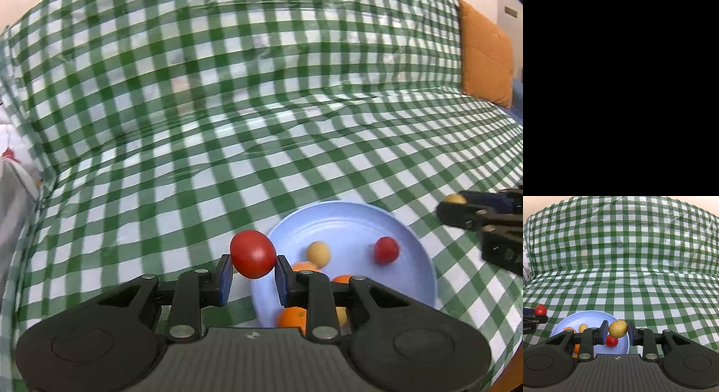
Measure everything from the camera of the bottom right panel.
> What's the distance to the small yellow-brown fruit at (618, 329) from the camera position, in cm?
Approximately 13.4 cm.
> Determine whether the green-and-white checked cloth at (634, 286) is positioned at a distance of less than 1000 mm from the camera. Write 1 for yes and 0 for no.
1
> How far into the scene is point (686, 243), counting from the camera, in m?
Approximately 0.508 m.
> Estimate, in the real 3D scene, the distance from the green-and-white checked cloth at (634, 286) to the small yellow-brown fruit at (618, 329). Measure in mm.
Approximately 330 mm.
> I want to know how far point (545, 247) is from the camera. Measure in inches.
Approximately 19.9 in.
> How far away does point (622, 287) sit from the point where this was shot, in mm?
Approximately 448 mm.
